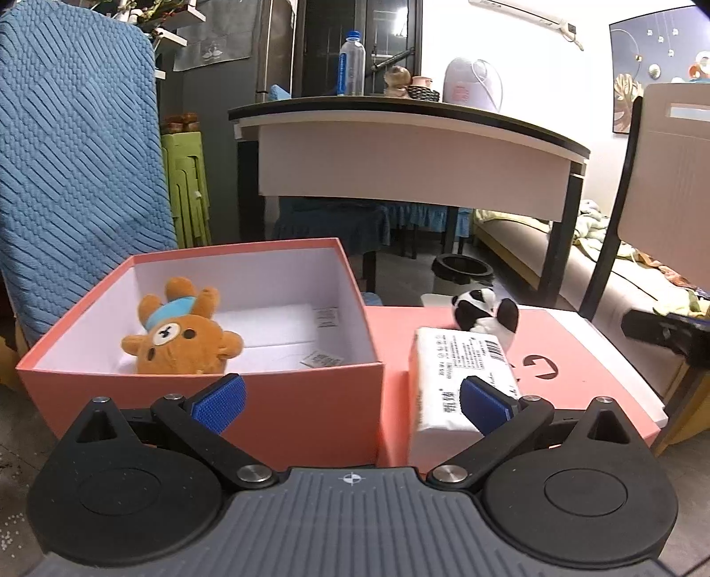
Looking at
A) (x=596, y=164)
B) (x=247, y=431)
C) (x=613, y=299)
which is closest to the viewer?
(x=247, y=431)

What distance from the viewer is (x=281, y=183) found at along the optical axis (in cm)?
62.7

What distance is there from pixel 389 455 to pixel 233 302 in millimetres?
349

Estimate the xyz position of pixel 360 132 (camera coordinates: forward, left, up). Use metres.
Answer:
(0.559, -0.017, 0.305)

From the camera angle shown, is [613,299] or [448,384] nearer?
[448,384]

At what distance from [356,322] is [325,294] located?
0.617 feet

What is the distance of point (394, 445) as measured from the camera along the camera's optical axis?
246mm

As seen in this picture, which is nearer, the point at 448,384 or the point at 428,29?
the point at 448,384

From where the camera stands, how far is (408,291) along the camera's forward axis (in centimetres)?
158.6

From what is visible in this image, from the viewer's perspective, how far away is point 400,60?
2.006 meters

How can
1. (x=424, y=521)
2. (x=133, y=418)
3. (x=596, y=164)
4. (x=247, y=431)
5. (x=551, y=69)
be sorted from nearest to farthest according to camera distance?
1. (x=424, y=521)
2. (x=133, y=418)
3. (x=247, y=431)
4. (x=551, y=69)
5. (x=596, y=164)

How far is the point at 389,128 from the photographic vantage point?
0.551 m

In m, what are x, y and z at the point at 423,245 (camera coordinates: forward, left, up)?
(2.048, -0.451, 0.330)

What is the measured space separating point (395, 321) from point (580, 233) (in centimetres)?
117.7

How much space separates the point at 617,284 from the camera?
32.97 inches

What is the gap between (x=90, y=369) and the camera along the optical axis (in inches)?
11.74

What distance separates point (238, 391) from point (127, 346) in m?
0.318

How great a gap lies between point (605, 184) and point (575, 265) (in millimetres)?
1551

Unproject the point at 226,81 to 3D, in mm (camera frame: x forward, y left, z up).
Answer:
(1486, 700, 1216)

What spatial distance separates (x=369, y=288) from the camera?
1389mm

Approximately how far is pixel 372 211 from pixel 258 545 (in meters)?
1.251

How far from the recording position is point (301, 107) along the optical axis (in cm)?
50.3

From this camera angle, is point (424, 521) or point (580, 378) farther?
point (580, 378)
